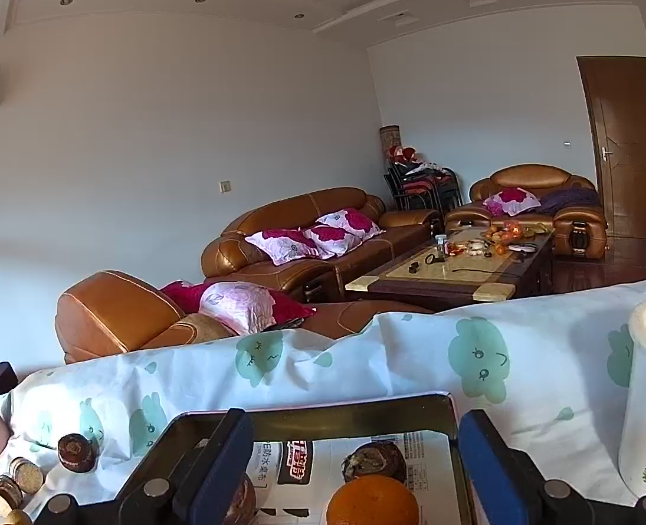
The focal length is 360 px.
please estimate depth for the dark fruit near column 374, row 462
Use m.

about 0.18m

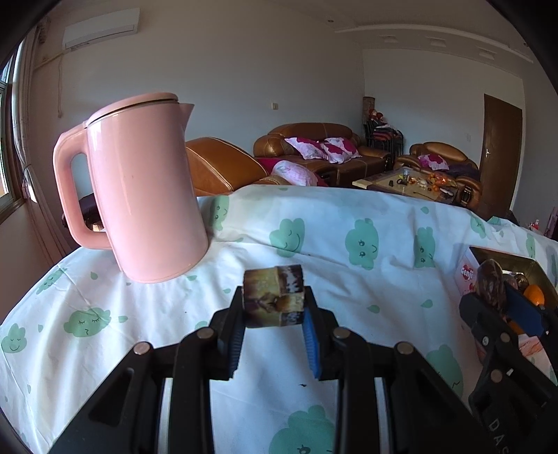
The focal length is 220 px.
please estimate depth for point column 369, row 228
Use m.

about 0.25m

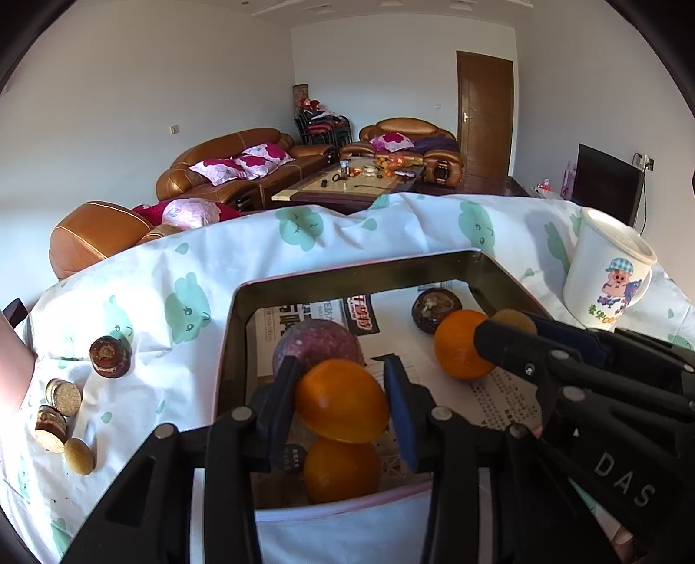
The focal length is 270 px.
please estimate depth for point column 278, row 500
Use m.

about 0.10m

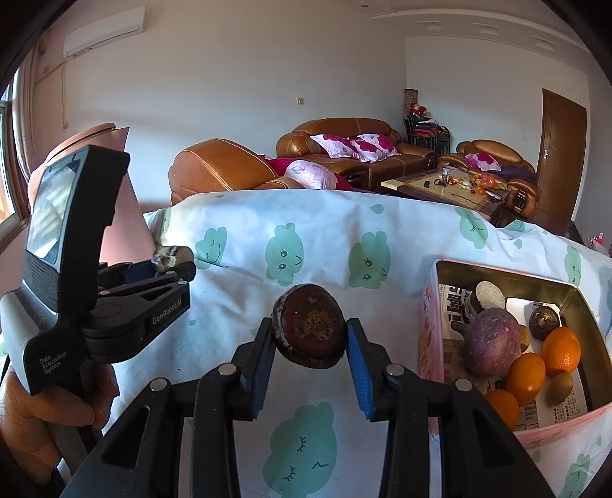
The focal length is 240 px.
please estimate depth for the purple fruit near column 492, row 341
Use m.

about 0.11m

